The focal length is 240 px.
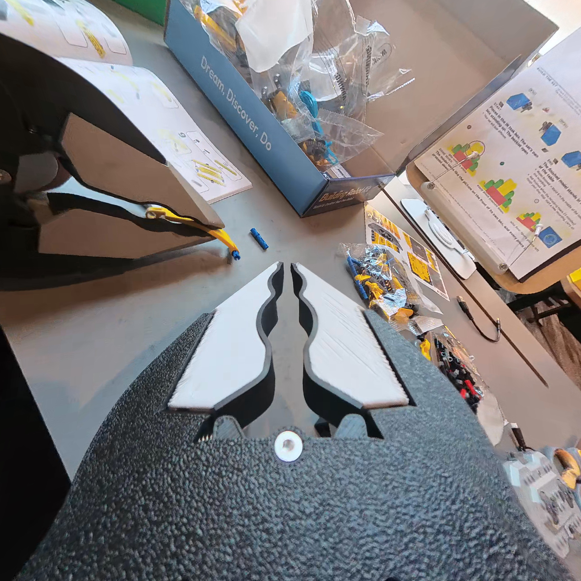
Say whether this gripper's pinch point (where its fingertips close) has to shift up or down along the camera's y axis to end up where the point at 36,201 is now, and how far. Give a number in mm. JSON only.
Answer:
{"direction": "up", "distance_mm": 28}

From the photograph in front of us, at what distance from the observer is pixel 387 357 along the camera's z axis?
7.7 cm

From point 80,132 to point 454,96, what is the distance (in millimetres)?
525

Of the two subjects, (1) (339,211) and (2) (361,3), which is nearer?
(1) (339,211)

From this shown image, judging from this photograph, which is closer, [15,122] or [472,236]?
[15,122]

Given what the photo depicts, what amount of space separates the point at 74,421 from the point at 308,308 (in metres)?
0.12

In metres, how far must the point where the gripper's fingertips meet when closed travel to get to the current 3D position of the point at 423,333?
0.23

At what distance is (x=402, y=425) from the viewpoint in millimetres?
60

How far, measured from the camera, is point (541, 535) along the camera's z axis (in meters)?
0.19

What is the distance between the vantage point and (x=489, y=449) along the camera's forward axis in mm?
55

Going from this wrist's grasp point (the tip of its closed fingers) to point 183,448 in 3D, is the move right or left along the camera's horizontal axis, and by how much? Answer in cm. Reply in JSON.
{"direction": "left", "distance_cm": 2.2}

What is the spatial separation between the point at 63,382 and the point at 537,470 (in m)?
0.38

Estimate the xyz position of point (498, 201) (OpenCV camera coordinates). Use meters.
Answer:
(0.370, -0.158, 0.433)

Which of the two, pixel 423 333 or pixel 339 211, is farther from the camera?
pixel 339 211

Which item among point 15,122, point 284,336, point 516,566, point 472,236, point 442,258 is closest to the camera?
point 516,566

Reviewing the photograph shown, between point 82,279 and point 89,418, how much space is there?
0.08 meters

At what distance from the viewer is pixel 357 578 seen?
36 mm

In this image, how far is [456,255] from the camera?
1.848 ft

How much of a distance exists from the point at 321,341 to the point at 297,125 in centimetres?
25.0

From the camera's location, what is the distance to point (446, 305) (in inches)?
15.79

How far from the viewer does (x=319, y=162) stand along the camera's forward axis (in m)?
0.35

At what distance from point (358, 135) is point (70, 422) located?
0.33 m

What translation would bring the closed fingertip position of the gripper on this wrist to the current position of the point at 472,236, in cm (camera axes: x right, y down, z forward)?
(32.5, -8.2, 28.2)

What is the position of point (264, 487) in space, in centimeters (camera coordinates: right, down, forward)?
(-0.5, 3.7, 4.6)

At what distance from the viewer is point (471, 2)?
37.0 centimetres

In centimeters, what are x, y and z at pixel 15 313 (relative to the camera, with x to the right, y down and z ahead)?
(-13.5, 1.1, 12.0)

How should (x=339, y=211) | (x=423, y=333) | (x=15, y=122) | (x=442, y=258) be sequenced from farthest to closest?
(x=442, y=258)
(x=339, y=211)
(x=423, y=333)
(x=15, y=122)
